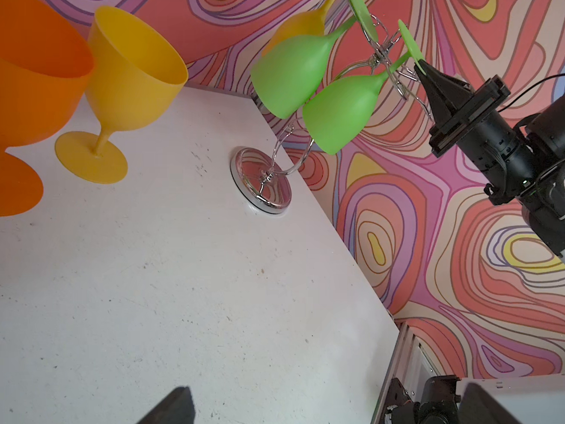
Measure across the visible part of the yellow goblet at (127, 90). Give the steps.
Physical size ≈ 18.5 cm
Endpoints: (99, 183), (147, 25)
Size in pixels = sqrt((147 - 99)^2 + (183 - 25)^2) = 165 px
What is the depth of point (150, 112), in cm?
31.0
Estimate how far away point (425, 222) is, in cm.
72.5
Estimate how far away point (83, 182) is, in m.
0.349
